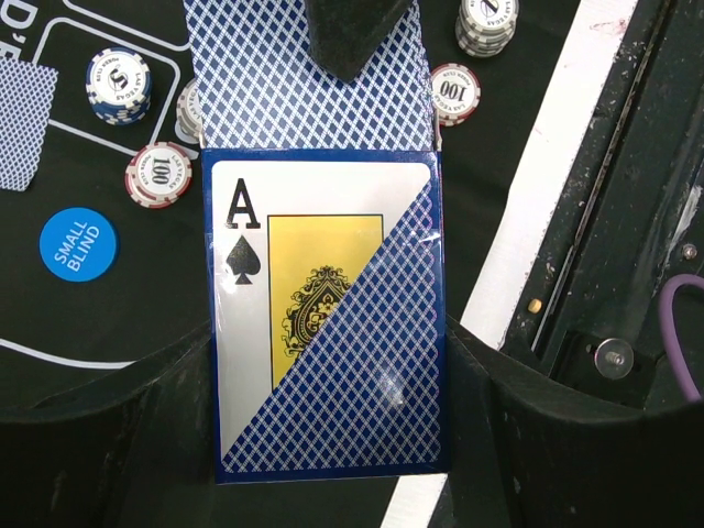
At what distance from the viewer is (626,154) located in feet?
1.06

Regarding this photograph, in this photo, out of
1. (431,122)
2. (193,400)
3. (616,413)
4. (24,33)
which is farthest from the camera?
(24,33)

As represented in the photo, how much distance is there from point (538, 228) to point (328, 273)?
0.25 meters

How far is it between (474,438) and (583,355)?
26.0cm

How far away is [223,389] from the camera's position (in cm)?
11.2

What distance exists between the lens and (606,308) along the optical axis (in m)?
0.32

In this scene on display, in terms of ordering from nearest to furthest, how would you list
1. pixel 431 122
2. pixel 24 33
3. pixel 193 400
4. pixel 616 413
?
pixel 616 413 → pixel 193 400 → pixel 431 122 → pixel 24 33

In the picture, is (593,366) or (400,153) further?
(593,366)

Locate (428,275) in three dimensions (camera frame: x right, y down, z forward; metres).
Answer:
(0.020, 0.002, 0.118)

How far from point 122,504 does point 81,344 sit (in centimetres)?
27.0

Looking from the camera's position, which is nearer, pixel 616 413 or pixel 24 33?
pixel 616 413

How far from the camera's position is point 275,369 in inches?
4.46

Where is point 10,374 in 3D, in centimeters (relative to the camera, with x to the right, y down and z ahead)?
(-23.5, 7.2, 29.0)

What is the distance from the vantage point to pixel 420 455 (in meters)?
0.12

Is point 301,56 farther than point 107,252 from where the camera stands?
No

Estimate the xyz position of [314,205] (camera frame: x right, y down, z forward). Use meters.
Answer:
(-0.011, -0.017, 0.115)

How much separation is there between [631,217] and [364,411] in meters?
0.30

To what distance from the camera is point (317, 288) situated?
0.376ft

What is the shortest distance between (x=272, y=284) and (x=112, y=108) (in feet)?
0.77

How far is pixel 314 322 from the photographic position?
11.4 cm

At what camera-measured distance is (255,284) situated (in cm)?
11.3

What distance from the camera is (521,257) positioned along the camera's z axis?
31.5 centimetres

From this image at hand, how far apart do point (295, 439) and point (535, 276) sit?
256 millimetres
